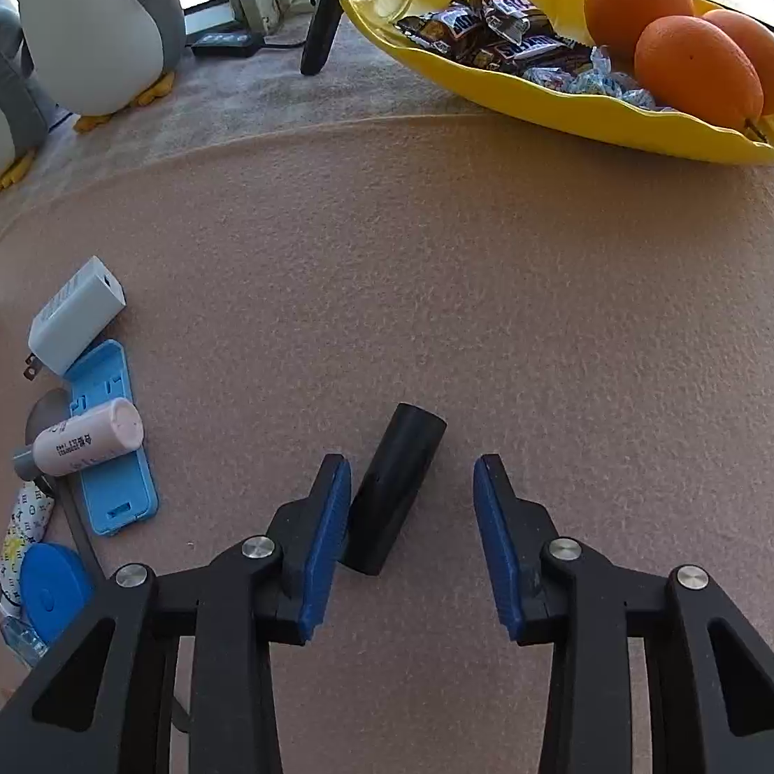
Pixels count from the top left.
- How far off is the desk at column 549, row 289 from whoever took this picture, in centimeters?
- Approximately 15.4 centimeters.
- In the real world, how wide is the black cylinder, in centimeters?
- Approximately 1.7 centimeters.
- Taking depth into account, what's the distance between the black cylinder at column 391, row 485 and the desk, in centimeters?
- Approximately 9.0 centimeters.
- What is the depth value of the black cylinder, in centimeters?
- Approximately 12.0 centimeters.
